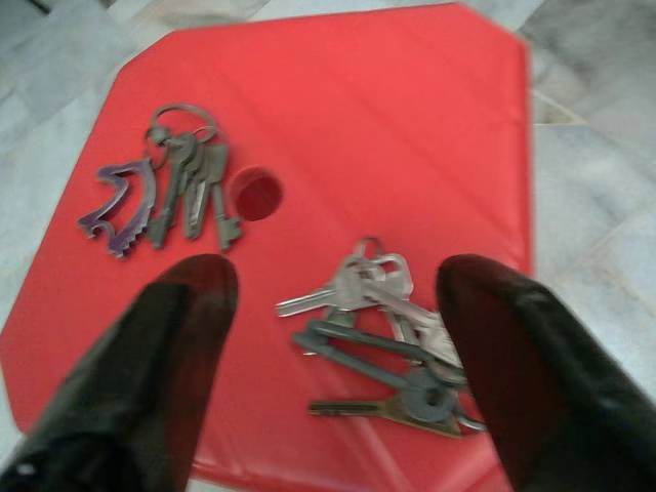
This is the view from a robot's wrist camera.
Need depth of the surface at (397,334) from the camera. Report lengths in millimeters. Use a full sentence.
The z-distance from the camera to the surface at (397,334) is 165 mm.
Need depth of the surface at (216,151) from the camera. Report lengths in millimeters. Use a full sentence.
The z-distance from the camera to the surface at (216,151) is 222 mm.
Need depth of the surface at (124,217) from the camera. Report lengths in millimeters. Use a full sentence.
The z-distance from the camera to the surface at (124,217) is 224 mm.
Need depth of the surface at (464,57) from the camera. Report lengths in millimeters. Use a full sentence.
The z-distance from the camera to the surface at (464,57) is 219 mm.
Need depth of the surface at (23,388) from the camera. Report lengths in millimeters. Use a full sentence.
The z-distance from the camera to the surface at (23,388) is 201 mm.
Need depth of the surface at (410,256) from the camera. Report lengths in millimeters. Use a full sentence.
The z-distance from the camera to the surface at (410,256) is 178 mm.
